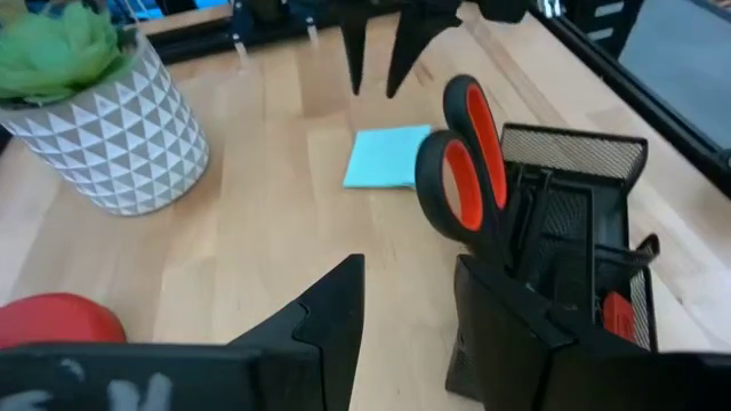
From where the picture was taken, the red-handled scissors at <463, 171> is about 13.8 centimeters away.
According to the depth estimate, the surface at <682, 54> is 148.1 centimeters from the camera.
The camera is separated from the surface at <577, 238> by 20.9 centimeters.
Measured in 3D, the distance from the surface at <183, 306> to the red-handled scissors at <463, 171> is 25.8 centimeters.
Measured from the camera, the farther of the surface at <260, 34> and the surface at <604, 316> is the surface at <260, 34>.
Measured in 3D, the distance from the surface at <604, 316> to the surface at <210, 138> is 40.7 centimeters.
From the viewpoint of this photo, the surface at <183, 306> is 29.5 centimeters away.
